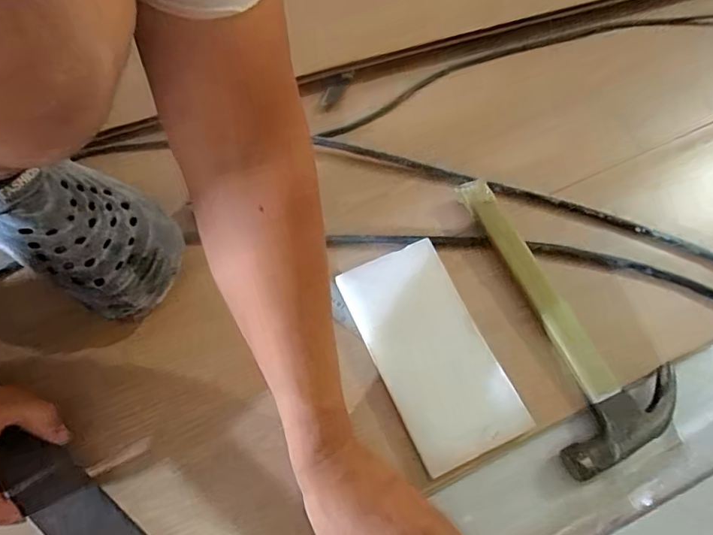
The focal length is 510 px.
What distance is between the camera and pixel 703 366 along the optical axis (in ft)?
1.61

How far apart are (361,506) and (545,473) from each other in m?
0.19

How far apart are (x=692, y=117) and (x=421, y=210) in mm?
347

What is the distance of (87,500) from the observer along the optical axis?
39.6cm

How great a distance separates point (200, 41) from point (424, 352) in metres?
0.32

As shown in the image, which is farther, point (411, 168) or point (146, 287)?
point (411, 168)

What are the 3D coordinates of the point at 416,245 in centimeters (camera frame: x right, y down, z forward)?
(6.0, -2.2, 51.0)

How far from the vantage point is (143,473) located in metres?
0.43

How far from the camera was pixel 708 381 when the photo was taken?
486 mm

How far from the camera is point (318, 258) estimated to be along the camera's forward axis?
36.2 cm

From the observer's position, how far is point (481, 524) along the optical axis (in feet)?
1.42

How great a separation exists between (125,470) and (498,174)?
0.53 meters

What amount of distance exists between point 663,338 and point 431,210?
252mm

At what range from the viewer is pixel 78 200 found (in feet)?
1.55

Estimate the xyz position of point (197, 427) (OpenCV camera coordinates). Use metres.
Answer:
(-0.143, 0.144, 0.453)

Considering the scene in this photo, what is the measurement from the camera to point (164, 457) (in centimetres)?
44.2

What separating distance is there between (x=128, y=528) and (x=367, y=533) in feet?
0.62

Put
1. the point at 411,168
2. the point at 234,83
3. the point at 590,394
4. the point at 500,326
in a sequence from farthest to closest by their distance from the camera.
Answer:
the point at 411,168 > the point at 500,326 > the point at 590,394 > the point at 234,83

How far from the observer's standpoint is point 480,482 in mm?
453

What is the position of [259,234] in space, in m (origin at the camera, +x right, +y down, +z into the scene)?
(-0.064, -0.022, 0.334)

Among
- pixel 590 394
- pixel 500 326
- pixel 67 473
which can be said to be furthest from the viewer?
pixel 500 326

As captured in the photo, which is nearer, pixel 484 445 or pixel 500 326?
pixel 484 445

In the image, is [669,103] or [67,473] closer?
[67,473]
